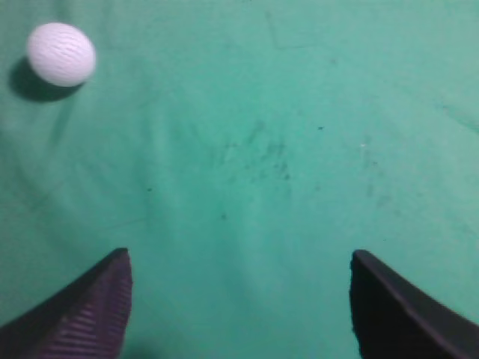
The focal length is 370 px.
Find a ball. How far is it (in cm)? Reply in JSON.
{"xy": [60, 54], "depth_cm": 23.0}
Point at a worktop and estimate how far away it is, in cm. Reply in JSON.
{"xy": [300, 150], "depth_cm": 26.1}
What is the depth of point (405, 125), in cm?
26.7
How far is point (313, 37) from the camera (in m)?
0.283
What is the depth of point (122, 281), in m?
0.104
